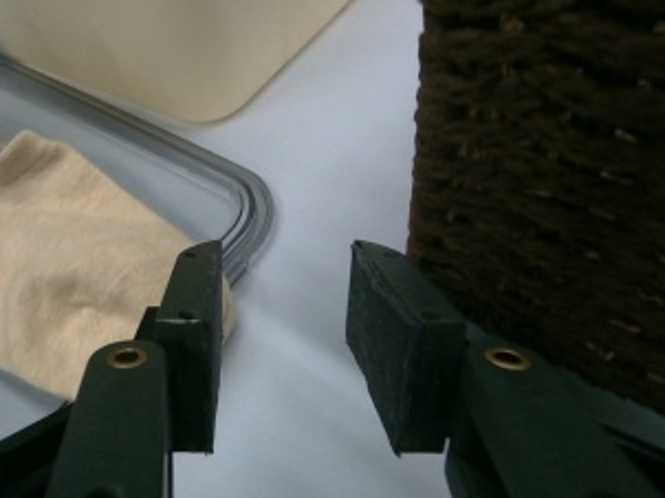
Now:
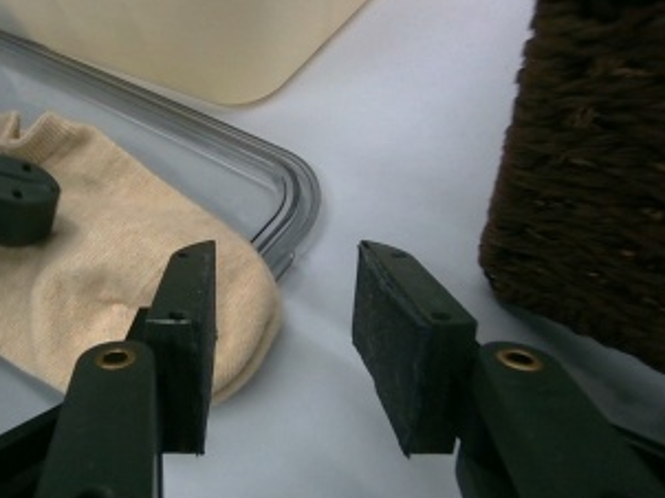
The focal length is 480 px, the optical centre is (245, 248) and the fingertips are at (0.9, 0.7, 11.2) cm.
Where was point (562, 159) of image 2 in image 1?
[456, 184]
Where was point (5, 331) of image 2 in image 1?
out of view
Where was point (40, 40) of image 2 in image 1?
[18, 57]
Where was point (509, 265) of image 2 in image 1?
[431, 272]
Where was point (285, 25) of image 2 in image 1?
[245, 50]
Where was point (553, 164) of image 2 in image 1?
[451, 187]
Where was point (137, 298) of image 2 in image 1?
[105, 302]
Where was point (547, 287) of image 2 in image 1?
[460, 291]
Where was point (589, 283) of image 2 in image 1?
[490, 288]
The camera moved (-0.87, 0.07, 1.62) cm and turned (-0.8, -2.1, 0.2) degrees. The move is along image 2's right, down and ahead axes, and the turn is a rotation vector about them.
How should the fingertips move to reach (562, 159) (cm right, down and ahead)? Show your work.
Same point in image 1: (456, 184)
Lens distortion: small
Without the rotation = (456, 184) rotated by (0.8, 2.1, -0.2) degrees = (478, 175)
Shift in x = 478 − 562 = -84 px
Pixels from centre = 478 − 245 = 233 px
Depth = (focal length × move right − pixels from centre × move ahead) / shift = (480 × (-0.87) − 233 × 1.62) / (-84) = (-417.6 − 377.46) / (-84) = -795.06 / (-84) = 9.5 cm
Right of the camera = (x − centre x) × depth / focal length = (562 − 245) × 9.5 / 480 = 6.3 cm
Down from the camera = (y − centre y) × depth / focal length = (159 − 248) × 9.5 / 480 = -1.8 cm
Offset = (right, down, depth) − fingertips = (6.3, -1.8, 9.5) − (0.9, 0.7, 11.2) = (5.4, -2.5, -1.7) cm
If I closed now, would that point be between the fingertips? no
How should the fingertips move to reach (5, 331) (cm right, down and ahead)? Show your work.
Same point in image 1: out of view, so can't triangulate
Depth ≈ 14.9 cm
Right of the camera = (x − centre x) × depth / focal length = (5 − 245) × 14.9 / 480 = -7.5 cm
Down from the camera = (y − centre y) × depth / focal length = (331 − 248) × 14.9 / 480 = 2.6 cm
Offset = (right, down, depth) − fingertips = (-7.5, 2.6, 14.9) − (0.9, 0.7, 11.2) = (-8.4, 1.9, 3.7) cm
If I closed now, would that point be between the fingertips? no
